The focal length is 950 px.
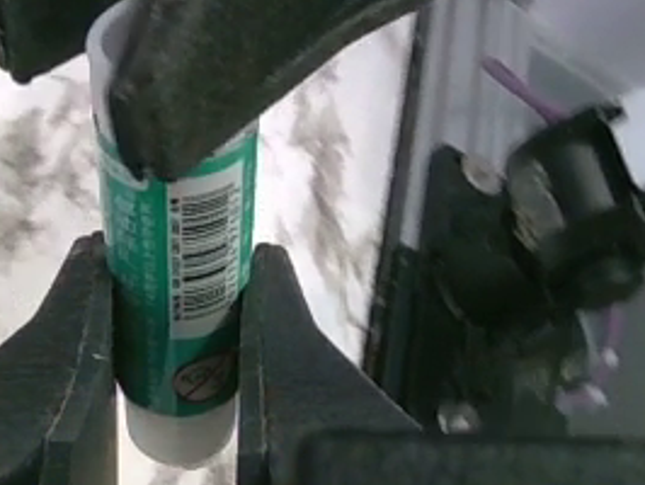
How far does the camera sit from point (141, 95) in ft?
0.298

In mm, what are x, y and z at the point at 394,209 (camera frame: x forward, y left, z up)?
(581, -42, 21)

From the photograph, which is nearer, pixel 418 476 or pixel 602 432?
pixel 418 476

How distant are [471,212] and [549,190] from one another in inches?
3.61

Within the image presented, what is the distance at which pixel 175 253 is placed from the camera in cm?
11.3

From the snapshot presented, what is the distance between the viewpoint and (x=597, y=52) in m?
0.801

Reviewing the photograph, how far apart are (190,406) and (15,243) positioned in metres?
0.361

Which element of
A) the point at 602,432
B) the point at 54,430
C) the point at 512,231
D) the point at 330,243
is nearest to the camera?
the point at 54,430

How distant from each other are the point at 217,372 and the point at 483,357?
0.474 metres

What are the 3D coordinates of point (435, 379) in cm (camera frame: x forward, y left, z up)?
(52.8, -5.9, -7.2)

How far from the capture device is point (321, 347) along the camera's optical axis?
101mm

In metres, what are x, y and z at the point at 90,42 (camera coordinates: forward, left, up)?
(0.093, 0.023, 0.020)

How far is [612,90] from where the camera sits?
800mm

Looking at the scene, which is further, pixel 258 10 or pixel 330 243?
pixel 330 243

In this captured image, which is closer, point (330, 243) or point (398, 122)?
point (330, 243)

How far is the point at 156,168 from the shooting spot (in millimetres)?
100

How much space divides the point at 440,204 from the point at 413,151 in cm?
4.4

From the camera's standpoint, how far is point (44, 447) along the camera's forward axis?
0.073m

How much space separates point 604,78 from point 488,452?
811 millimetres

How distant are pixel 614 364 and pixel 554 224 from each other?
0.615ft

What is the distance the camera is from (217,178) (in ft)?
0.353

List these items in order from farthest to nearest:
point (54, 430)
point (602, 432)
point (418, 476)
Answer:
point (602, 432) → point (54, 430) → point (418, 476)

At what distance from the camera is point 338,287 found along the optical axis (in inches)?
20.76
